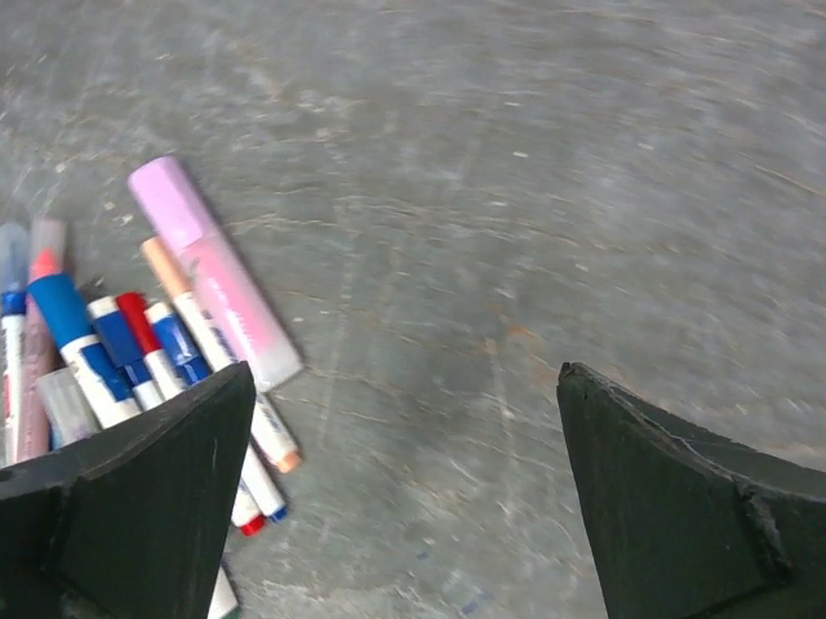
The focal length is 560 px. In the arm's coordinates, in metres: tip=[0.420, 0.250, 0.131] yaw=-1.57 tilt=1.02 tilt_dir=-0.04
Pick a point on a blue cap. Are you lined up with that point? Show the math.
Blue cap: pixel (62, 308)
Going straight down, the gripper lands at: (393, 378)
Error right in the picture ~ -0.140 m
Error up in the picture ~ 0.030 m
Picture right, in the arm's axes = (cos(yaw), sin(yaw)) = (cos(-1.57), sin(-1.57)) = (0.001, -1.000)
Picture up, in the arm's axes = (-sin(yaw), cos(yaw)) = (1.000, 0.001)
Move = error right * picture right + error up * picture up = -0.140 * (0.001, -1.000) + 0.030 * (1.000, 0.001) = (0.030, 0.140) m
Goal = tip + move = (0.420, 0.250) + (0.030, 0.140) = (0.450, 0.390) m
Length of the move = sqrt(0.030**2 + 0.140**2) = 0.143 m
Lined up (within 0.02 m)? 0.143 >= 0.02, so no
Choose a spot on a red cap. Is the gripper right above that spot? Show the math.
Red cap: pixel (130, 302)
Going straight down, the gripper lands at: (393, 378)
Error right in the picture ~ -0.118 m
Error up in the picture ~ 0.034 m
Picture right, in the arm's axes = (cos(yaw), sin(yaw)) = (cos(-1.57), sin(-1.57)) = (0.001, -1.000)
Picture up, in the arm's axes = (-sin(yaw), cos(yaw)) = (1.000, 0.001)
Move = error right * picture right + error up * picture up = -0.118 * (0.001, -1.000) + 0.034 * (1.000, 0.001) = (0.034, 0.118) m
Goal = tip + move = (0.420, 0.250) + (0.034, 0.118) = (0.454, 0.368) m
Length of the move = sqrt(0.034**2 + 0.118**2) = 0.123 m
Lined up (within 0.02 m)? 0.123 >= 0.02, so no
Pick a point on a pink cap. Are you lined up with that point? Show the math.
Pink cap: pixel (161, 187)
Going straight down, the gripper lands at: (393, 378)
Error right in the picture ~ -0.104 m
Error up in the picture ~ 0.085 m
Picture right, in the arm's axes = (cos(yaw), sin(yaw)) = (cos(-1.57), sin(-1.57)) = (0.001, -1.000)
Picture up, in the arm's axes = (-sin(yaw), cos(yaw)) = (1.000, 0.001)
Move = error right * picture right + error up * picture up = -0.104 * (0.001, -1.000) + 0.085 * (1.000, 0.001) = (0.085, 0.104) m
Goal = tip + move = (0.420, 0.250) + (0.085, 0.104) = (0.505, 0.354) m
Length of the move = sqrt(0.085**2 + 0.104**2) = 0.134 m
Lined up (within 0.02 m)? 0.134 >= 0.02, so no
